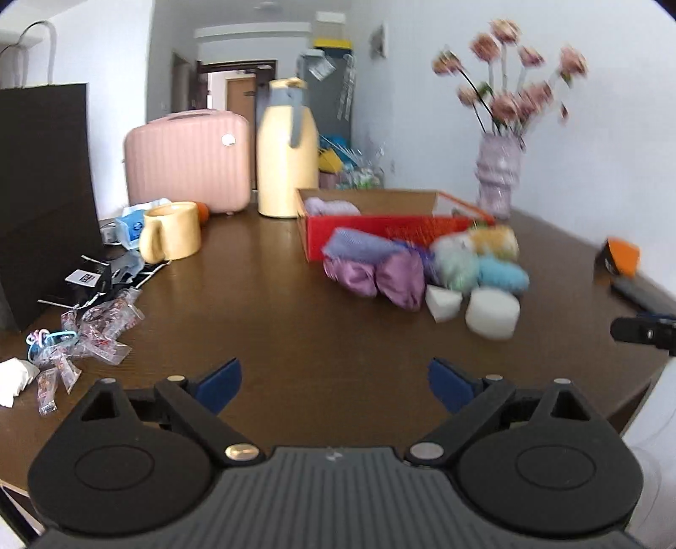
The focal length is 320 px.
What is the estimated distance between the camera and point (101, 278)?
31.6 cm

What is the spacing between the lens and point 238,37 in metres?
3.440

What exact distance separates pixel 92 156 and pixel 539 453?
329.8 cm

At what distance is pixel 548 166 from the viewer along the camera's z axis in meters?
0.795

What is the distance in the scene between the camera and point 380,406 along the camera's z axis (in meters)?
0.229

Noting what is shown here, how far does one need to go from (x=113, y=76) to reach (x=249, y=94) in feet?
9.083

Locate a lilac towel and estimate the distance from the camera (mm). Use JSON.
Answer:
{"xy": [332, 207], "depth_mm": 614}

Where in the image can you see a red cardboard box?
[380,230]

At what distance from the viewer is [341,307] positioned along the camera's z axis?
357mm

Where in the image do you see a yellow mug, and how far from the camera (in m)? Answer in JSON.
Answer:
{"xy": [171, 232], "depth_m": 0.444}

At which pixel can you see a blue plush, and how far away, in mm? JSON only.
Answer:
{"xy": [503, 273], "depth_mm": 383}

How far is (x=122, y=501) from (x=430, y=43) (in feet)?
6.482

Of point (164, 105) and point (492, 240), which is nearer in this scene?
point (492, 240)

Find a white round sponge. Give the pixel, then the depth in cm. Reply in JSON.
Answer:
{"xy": [492, 313], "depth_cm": 30.0}

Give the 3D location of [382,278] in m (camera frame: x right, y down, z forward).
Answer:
(0.052, -0.004, 0.353)

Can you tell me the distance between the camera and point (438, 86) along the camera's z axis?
1382 millimetres

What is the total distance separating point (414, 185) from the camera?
1821mm

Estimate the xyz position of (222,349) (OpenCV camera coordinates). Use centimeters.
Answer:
(-10.8, 6.4, 28.3)

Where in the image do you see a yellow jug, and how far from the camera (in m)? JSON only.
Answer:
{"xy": [287, 148], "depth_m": 0.611}

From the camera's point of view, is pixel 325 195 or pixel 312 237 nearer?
pixel 312 237

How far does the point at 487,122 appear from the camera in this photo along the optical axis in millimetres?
1092

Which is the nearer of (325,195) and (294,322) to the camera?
(294,322)

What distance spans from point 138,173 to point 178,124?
0.142 metres
